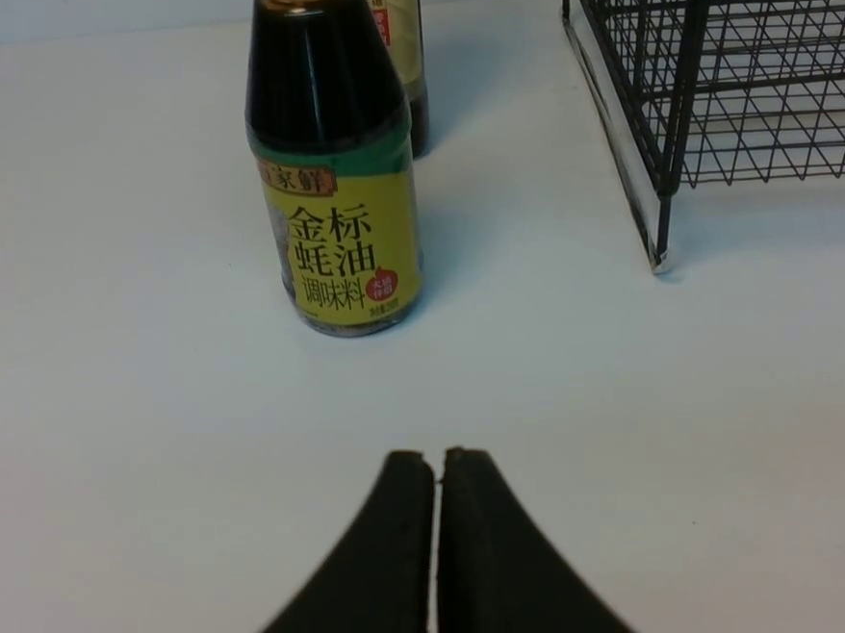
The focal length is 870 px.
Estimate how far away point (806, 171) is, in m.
0.390
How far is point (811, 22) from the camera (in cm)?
50.2
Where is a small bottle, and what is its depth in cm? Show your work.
Location: (334, 162)
Opposite edges: (248, 142), (409, 130)
Size in the image = √((409 − 248)² + (142 − 130)²) = 161 px
True size ≈ 5.4 cm
Distance from the camera = focal length × true size / size in the image = 870 × 5.4 / 161 = 29.2 cm
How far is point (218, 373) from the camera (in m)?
0.329
